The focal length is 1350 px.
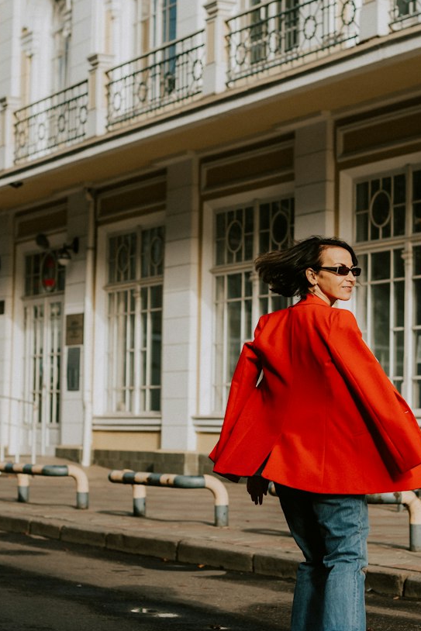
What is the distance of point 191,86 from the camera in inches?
730

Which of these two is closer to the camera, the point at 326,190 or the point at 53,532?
the point at 53,532

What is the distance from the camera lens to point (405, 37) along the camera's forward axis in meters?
13.9

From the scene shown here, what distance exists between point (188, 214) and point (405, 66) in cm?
543

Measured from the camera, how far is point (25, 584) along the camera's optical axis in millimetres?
8833

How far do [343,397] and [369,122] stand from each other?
35.7 ft

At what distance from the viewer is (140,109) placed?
1997 cm

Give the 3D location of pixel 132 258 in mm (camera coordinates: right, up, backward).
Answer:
(-1211, 882, -20876)

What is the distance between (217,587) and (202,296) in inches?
411

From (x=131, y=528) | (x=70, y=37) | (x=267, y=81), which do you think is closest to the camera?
(x=131, y=528)

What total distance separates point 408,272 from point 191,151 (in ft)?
15.9

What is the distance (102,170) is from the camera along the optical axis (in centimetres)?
2056

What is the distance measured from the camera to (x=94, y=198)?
21.5 m

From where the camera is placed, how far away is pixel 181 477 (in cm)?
1213

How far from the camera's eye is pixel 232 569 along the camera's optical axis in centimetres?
991

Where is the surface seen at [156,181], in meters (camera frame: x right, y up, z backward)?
(-0.81, 1.99, -20.07)

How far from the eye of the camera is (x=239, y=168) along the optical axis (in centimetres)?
1832

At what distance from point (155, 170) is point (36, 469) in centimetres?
705

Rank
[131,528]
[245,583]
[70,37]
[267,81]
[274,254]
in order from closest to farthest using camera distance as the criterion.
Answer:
1. [274,254]
2. [245,583]
3. [131,528]
4. [267,81]
5. [70,37]

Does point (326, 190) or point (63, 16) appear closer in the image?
point (326, 190)

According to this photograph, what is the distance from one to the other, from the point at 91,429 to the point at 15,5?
26.2 feet

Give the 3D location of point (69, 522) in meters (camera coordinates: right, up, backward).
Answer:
(-1.28, -1.89, -12.33)

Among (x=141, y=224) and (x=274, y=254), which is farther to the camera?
(x=141, y=224)
